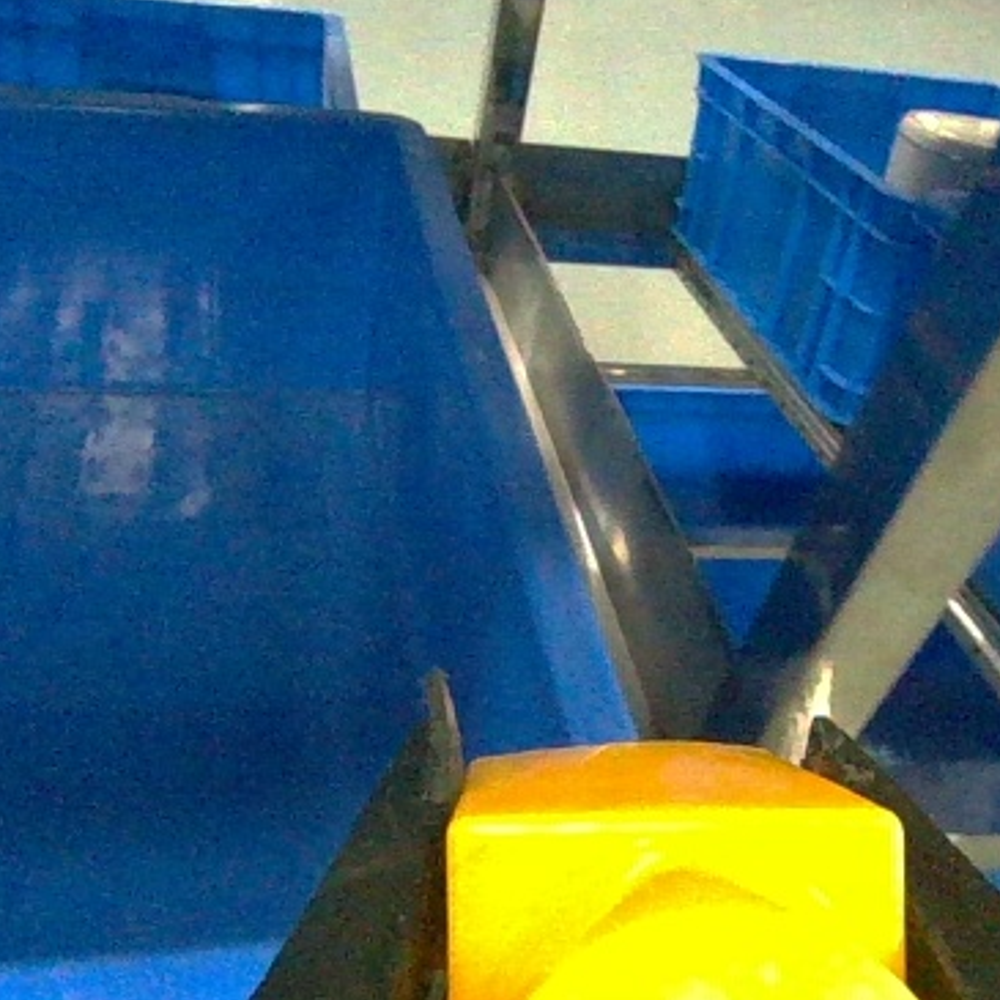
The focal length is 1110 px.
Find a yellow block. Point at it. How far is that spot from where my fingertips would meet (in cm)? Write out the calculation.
Where the fingertips would meet: at (621, 767), depth: about 10.0 cm
Yellow block: at (675, 952), depth: about 6.5 cm
Ahead = object depth - fingertip depth = 6.5 - 10.0 = -3.5 cm
Right of the fingertips: about 0.0 cm
Down from the fingertips: about 0.3 cm
Straight-line distance = sqrt(ahead^2 + right^2 + down^2) = sqrt((-3.5)^2 + 0.0^2 + 0.3^2) = 3.5 cm
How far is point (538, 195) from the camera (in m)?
1.077
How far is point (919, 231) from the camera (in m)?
0.664
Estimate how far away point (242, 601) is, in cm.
53.4
